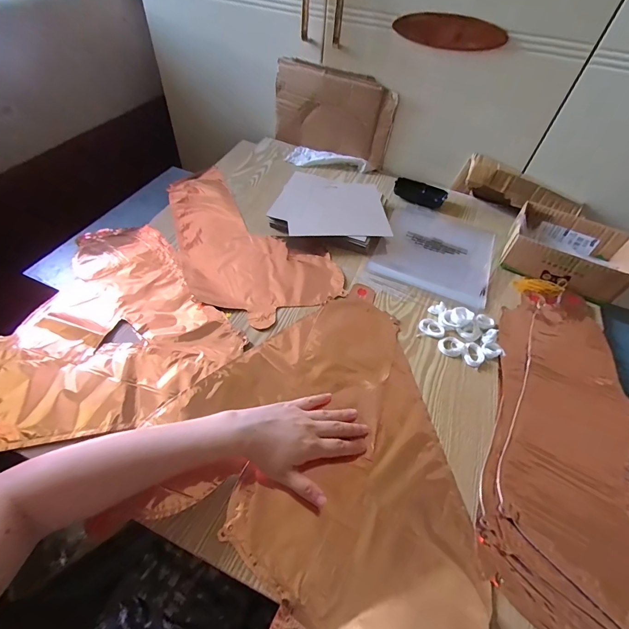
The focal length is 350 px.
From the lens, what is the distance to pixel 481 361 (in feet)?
1.671

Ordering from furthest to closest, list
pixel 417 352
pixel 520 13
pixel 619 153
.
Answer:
pixel 619 153 > pixel 520 13 > pixel 417 352

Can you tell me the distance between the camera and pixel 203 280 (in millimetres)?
565

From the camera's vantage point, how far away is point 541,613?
34.6cm

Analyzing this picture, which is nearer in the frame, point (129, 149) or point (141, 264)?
point (141, 264)

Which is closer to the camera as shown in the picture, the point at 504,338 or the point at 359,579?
the point at 359,579

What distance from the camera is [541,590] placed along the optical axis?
1.175ft

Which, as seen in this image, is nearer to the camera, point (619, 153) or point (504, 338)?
point (504, 338)

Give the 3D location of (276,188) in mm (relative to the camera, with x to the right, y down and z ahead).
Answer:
(-84, -278, 748)

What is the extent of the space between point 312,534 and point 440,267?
18.63 inches

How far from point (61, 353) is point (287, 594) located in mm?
402

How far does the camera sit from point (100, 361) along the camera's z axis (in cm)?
45.8

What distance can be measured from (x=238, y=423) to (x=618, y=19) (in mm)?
826

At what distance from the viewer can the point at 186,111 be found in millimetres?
1098

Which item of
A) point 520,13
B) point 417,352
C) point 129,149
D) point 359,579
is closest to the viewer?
point 359,579

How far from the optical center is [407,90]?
70.1cm

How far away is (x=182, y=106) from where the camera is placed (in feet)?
3.551

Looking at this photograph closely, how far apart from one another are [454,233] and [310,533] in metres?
0.593

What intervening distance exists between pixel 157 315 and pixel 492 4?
2.509 feet

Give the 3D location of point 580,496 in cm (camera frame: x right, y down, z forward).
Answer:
(31.0, 21.2, 42.2)

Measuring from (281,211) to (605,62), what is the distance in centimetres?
60.3

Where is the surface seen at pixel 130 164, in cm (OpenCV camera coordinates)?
(-55.1, -45.0, 99.9)

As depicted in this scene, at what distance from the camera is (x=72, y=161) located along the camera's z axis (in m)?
0.835
